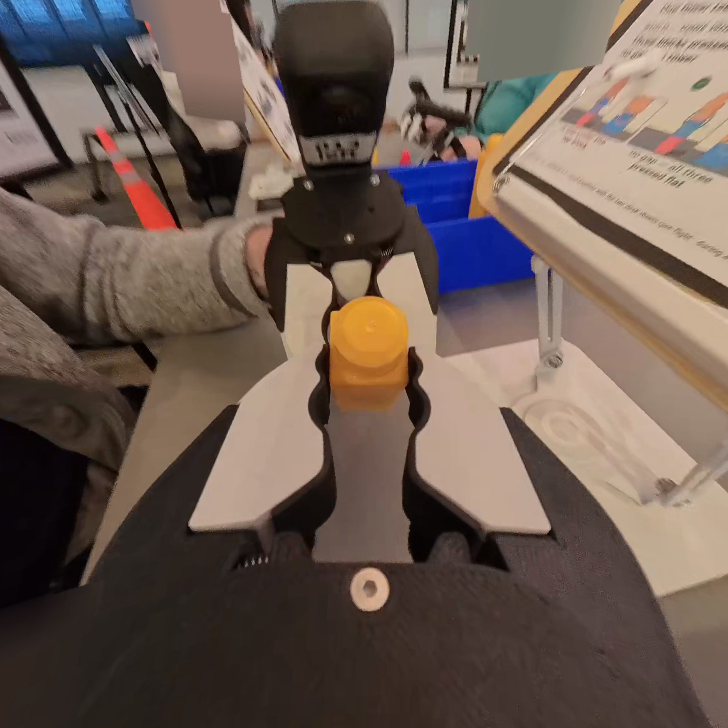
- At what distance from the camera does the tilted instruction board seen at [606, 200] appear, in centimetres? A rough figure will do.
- ~17 centimetres
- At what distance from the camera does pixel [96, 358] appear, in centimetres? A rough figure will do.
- ~161 centimetres
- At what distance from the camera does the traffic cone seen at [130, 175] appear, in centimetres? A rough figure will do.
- ~215 centimetres
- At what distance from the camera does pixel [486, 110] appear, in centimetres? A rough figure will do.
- ~107 centimetres
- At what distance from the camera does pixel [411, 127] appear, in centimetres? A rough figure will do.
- ~97 centimetres
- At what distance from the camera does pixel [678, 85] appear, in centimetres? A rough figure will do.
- ~16 centimetres
